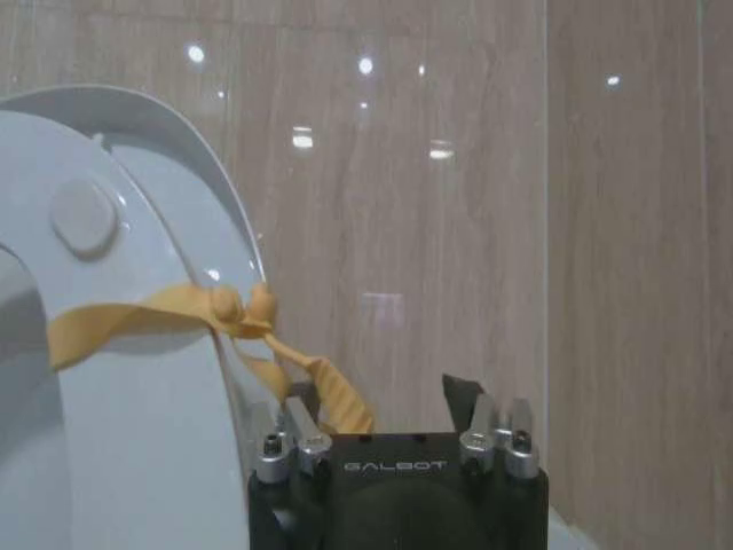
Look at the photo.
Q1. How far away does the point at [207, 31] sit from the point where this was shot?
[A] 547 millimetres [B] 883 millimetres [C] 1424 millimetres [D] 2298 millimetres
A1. A

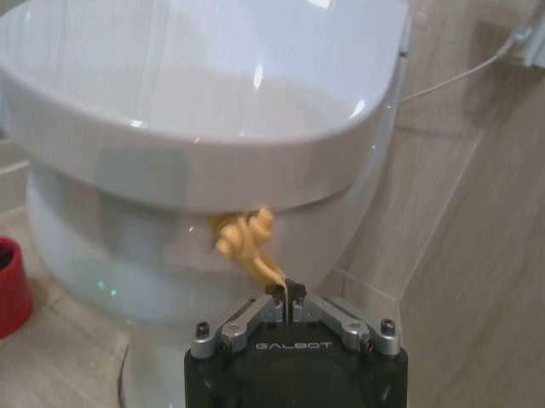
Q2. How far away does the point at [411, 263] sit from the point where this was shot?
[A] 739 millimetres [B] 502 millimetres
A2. A

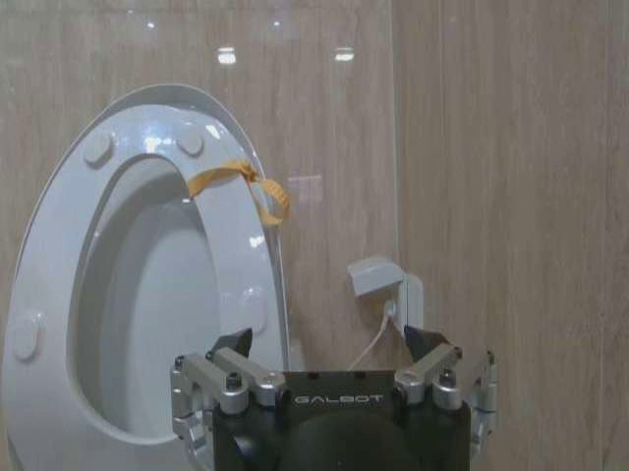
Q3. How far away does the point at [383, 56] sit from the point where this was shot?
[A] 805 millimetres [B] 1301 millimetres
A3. A

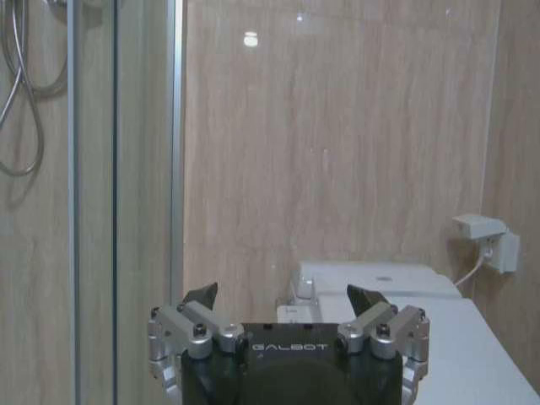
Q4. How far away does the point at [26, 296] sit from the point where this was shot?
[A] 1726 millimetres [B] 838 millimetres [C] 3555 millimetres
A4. B

